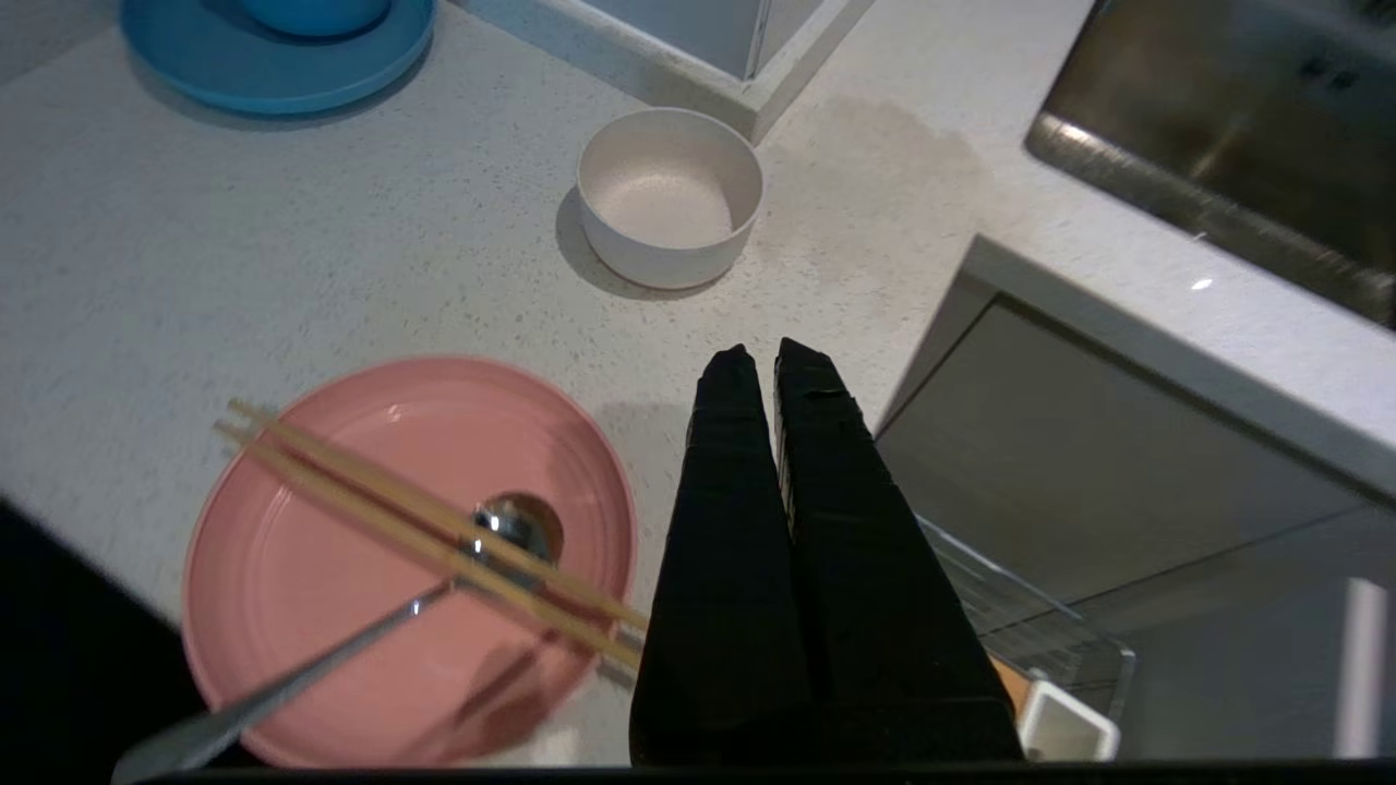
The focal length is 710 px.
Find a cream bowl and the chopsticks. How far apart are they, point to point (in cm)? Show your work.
Cream bowl: pixel (668, 196), depth: about 48.9 cm
Chopsticks: pixel (425, 534), depth: about 35.0 cm
Difference in the image plane: about 23.8 cm
Depth difference = 48.9 - 35.0 = 13.9 cm
Total distance = sqrt(difference in the image plane^2 + depth difference^2) = sqrt(23.8^2 + 13.9^2) = 27.6 cm
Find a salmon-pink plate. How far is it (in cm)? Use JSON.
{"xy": [313, 567], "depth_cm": 33.9}
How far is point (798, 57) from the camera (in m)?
0.52
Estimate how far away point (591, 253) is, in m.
0.46
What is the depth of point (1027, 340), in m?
0.56
